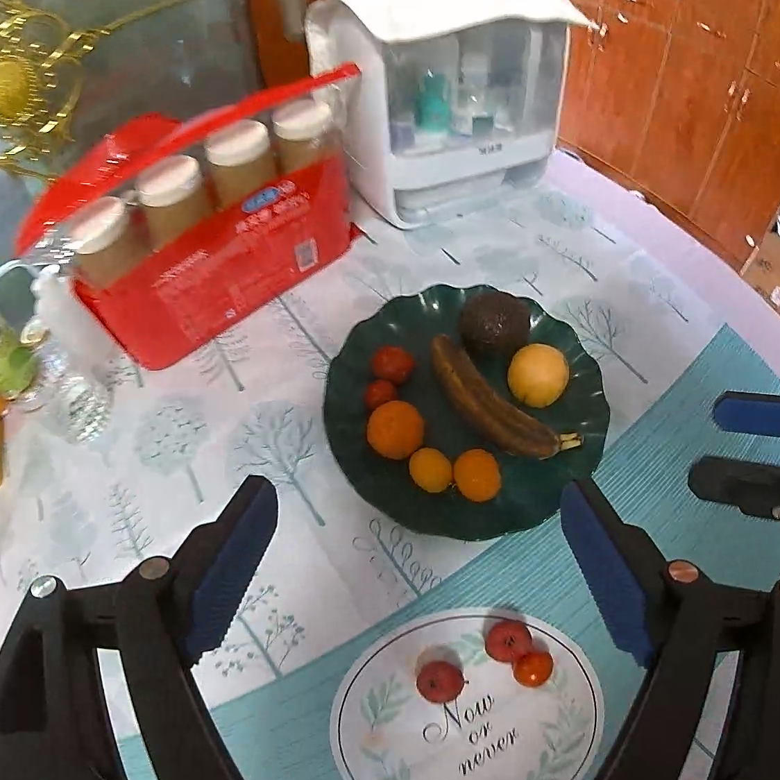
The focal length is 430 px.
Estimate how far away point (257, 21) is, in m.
0.356
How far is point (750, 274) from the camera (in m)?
1.244
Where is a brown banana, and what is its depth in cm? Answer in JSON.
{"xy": [490, 411], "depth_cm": 32.4}
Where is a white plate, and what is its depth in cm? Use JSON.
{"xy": [389, 733], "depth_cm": 22.5}
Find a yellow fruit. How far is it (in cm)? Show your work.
Location: (538, 376)
Edges: (526, 406), (549, 346)
Size in pixels = √((549 - 526)² + (406 - 346)²) = 64 px
Physical size ≈ 5.3 cm
Depth = focal length × physical size / size in pixels = 430 × 5.3 / 64 = 35.6 cm
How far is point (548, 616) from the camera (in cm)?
27.2
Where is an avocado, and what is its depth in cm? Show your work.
Location: (495, 320)
Edges: (458, 322), (530, 325)
Size in pixels = √((530 - 458)² + (325 - 322)²) = 72 px
Physical size ≈ 6.4 cm
Depth = focal length × physical size / size in pixels = 430 × 6.4 / 72 = 38.2 cm
